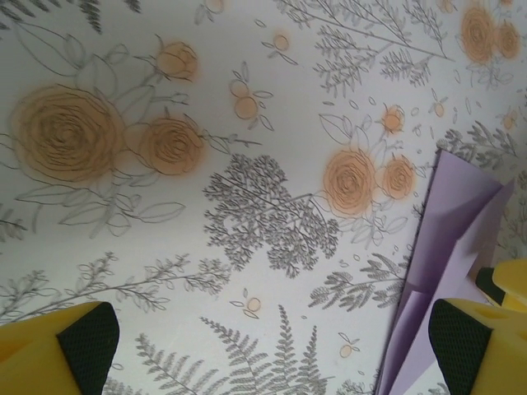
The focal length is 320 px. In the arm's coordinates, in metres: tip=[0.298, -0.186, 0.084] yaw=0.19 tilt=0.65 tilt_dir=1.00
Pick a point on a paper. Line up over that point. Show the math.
Paper: pixel (467, 202)
Where the gripper would land: (204, 269)
Error right in the picture ≈ 0.209 m
Error up in the picture ≈ 0.028 m
Picture right, in the arm's axes = (cos(yaw), sin(yaw)) = (cos(0.19), sin(0.19)) = (0.982, 0.189)
Picture up, in the arm's axes = (-sin(yaw), cos(yaw)) = (-0.189, 0.982)
Move = error right * picture right + error up * picture up = 0.209 * (0.982, 0.189) + 0.028 * (-0.189, 0.982) = (0.200, 0.067) m
Target = tip + move = (0.298, -0.186) + (0.200, 0.067) = (0.498, -0.119) m
Length of the move = sqrt(0.200^2 + 0.067^2) = 0.211 m
Already lined up (within 0.02 m)? 0.211 >= 0.02, so no
